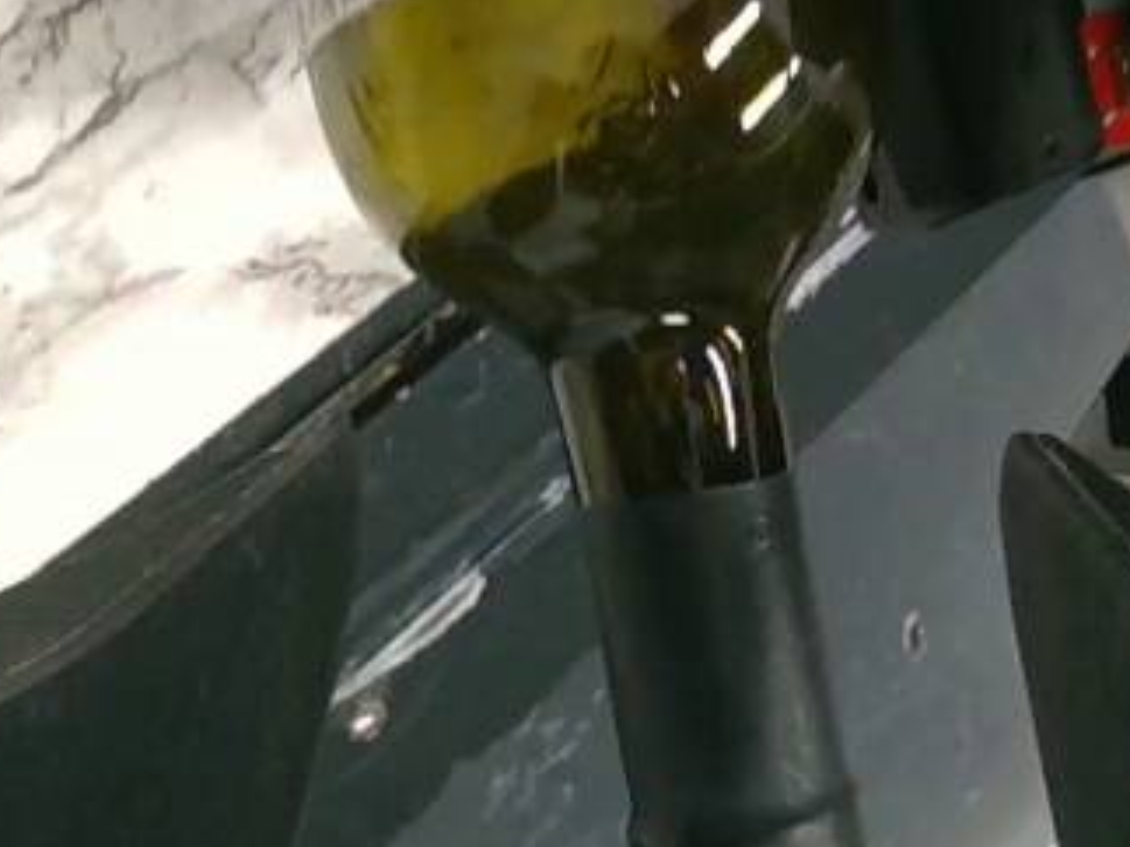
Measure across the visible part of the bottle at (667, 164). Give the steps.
Real size ≈ 6.1 cm
Edge pixels: (370, 218), (870, 128)
Size in pixels = √((870 − 370)² + (218 − 128)²) = 508 px
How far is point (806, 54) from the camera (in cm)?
15.9
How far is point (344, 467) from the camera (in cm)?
14.1
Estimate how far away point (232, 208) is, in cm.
30.3
